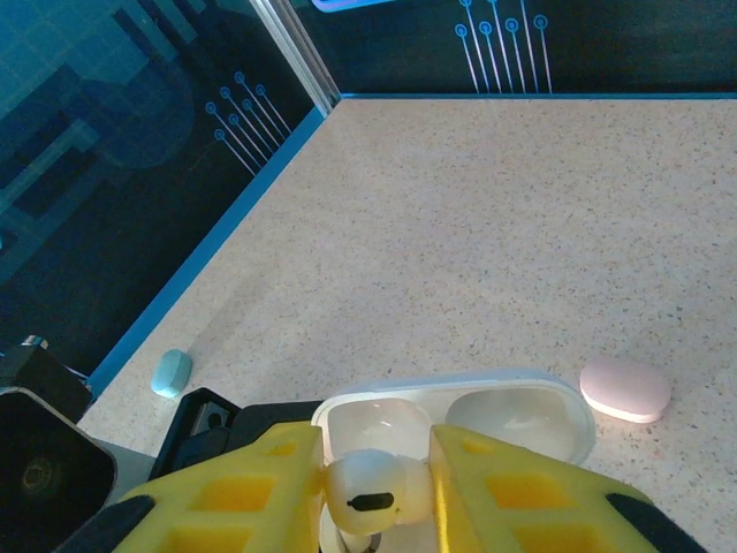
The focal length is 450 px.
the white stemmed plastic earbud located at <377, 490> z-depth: 8.0 centimeters.
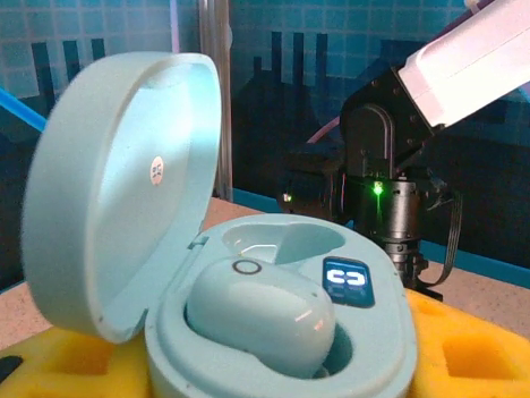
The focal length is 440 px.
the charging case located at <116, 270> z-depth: 6.7 centimeters.
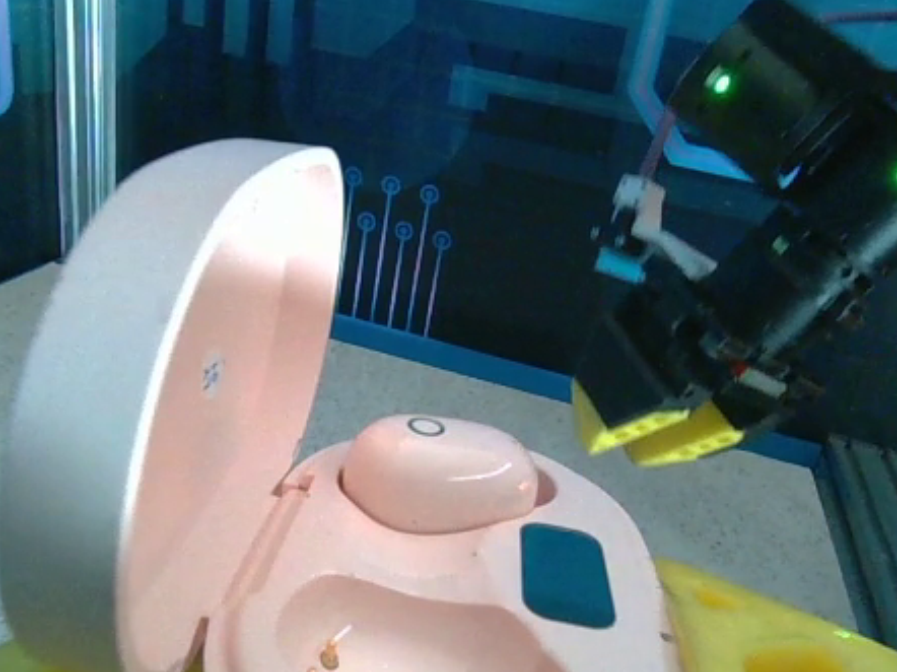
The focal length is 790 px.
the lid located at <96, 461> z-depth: 5.5 centimeters.
